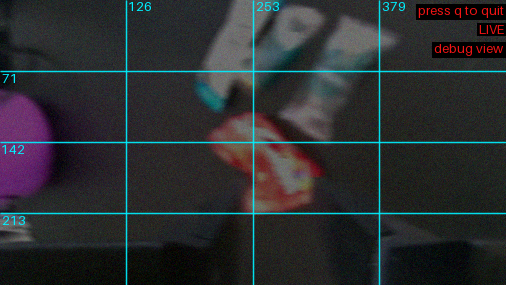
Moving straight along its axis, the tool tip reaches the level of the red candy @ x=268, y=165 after 65 mm.
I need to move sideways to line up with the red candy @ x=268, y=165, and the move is 3 mm to the left.
